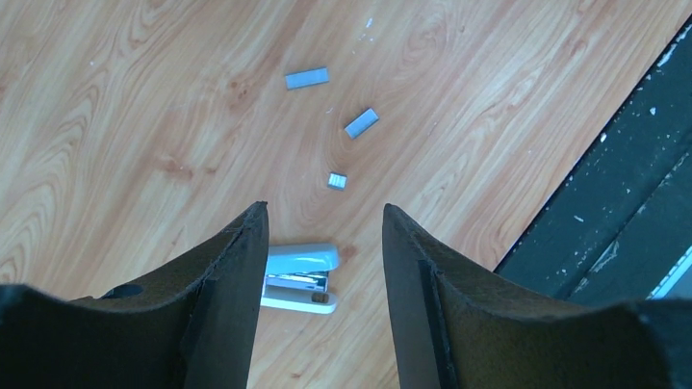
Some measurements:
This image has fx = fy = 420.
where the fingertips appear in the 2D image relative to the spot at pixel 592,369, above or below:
above
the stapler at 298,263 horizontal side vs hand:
left
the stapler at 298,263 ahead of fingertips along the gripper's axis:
0.071 m
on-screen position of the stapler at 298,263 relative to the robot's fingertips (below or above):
below
